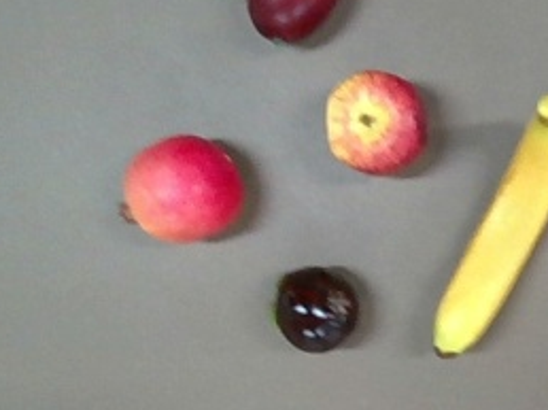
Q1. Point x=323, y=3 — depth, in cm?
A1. 57.1

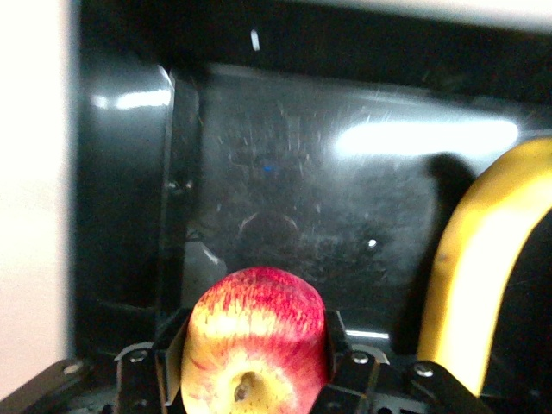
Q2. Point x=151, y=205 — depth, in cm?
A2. 21.7

